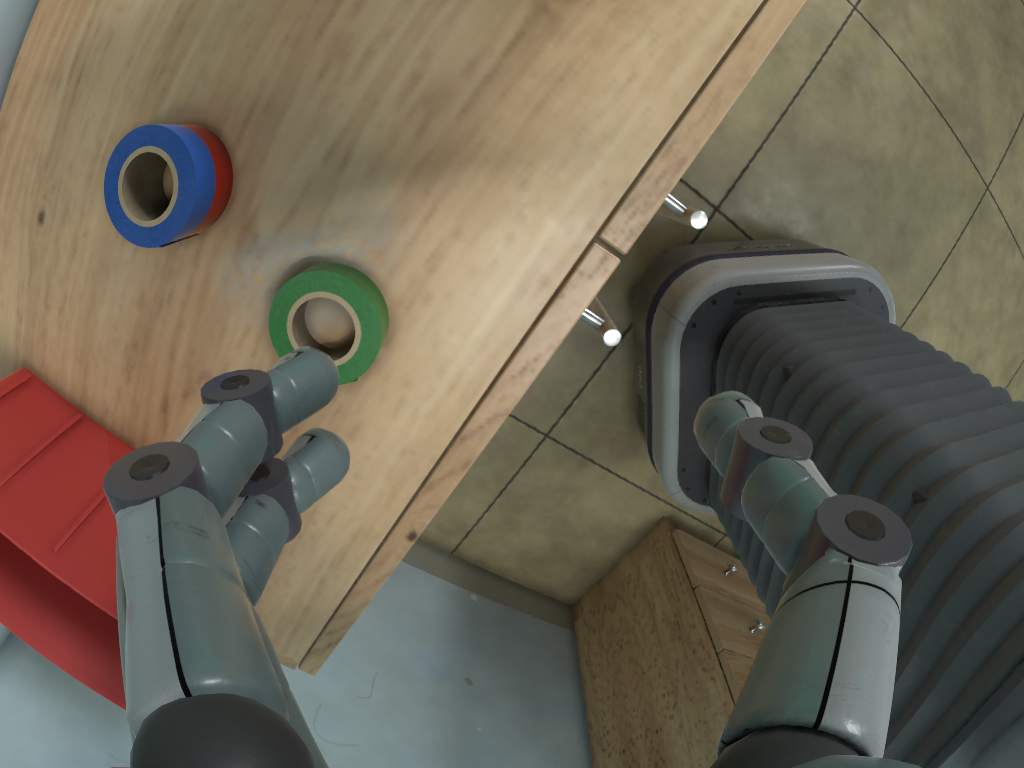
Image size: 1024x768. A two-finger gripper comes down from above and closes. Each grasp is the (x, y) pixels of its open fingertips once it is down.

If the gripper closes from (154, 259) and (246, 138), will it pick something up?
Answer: Yes

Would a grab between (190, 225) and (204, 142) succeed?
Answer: No

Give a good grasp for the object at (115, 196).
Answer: [[176, 105], [185, 257]]

